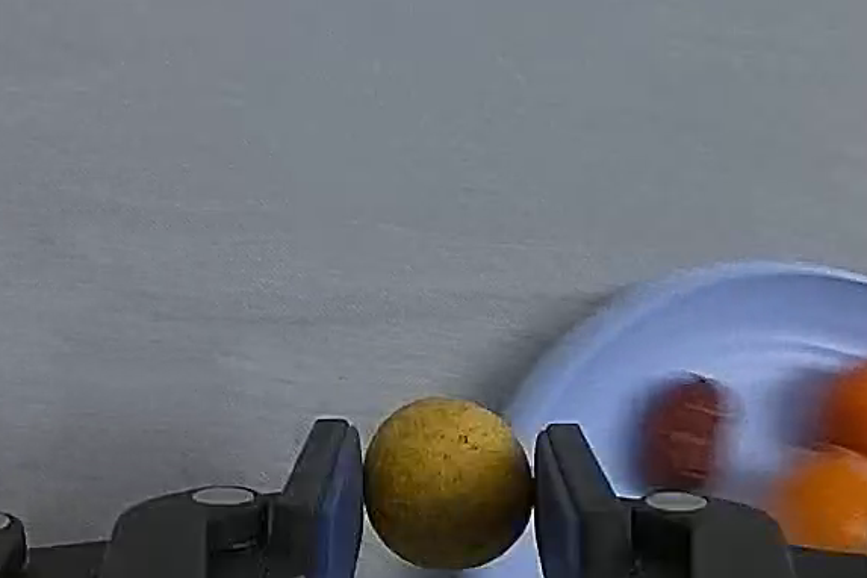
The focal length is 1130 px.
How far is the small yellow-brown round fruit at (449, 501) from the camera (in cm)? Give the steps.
Real span ~ 2.3 cm
Endpoints: (449, 398), (449, 569)
Span in pixels = 569 - 398 = 171 px
Distance from the camera = focal length * real span / span in pixels = 1130 * 2.3 / 171 = 15.2 cm
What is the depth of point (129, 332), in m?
0.275
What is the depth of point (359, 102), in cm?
34.3
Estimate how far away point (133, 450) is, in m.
0.255
